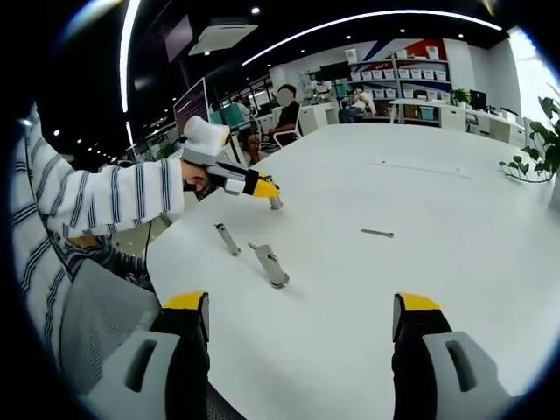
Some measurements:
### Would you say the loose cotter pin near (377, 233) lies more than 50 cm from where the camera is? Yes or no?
No

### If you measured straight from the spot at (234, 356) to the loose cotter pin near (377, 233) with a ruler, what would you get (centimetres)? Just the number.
26.0

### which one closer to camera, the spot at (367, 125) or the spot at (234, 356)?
spot at (234, 356)

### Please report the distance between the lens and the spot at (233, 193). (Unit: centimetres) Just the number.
30.1

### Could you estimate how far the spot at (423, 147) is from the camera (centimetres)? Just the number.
48.5

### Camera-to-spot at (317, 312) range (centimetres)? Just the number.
19.0

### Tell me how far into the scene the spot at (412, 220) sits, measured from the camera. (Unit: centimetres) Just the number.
26.0

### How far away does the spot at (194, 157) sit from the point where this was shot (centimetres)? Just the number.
25.8

